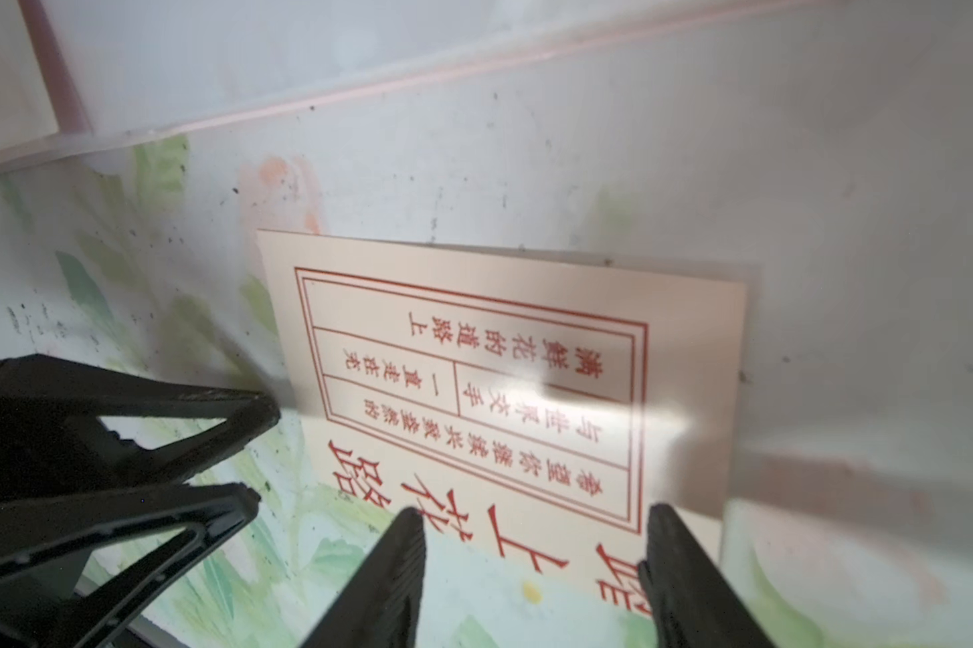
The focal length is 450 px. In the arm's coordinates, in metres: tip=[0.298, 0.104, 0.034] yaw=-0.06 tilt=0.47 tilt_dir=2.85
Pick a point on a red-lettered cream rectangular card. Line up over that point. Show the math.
Red-lettered cream rectangular card: pixel (516, 396)
Going straight down, the gripper lands at: (580, 446)
Gap right in the image ~ -0.019 m
Gap up in the image ~ 0.009 m
Image right, in the arm's axes = (cos(yaw), sin(yaw)) = (cos(-0.06), sin(-0.06)) = (0.998, -0.060)
Image up, in the arm's axes = (-sin(yaw), cos(yaw)) = (0.060, 0.998)
Move = gap right * image right + gap up * image up = -0.019 * (0.998, -0.060) + 0.009 * (0.060, 0.998) = (-0.018, 0.010) m
Target = tip + move = (0.298, 0.104) + (-0.018, 0.010) = (0.280, 0.114) m
Distance to move = sqrt((-0.018)**2 + 0.010**2) = 0.021 m
Lined up already (within 0.02 m)? 0.021 >= 0.02, so no
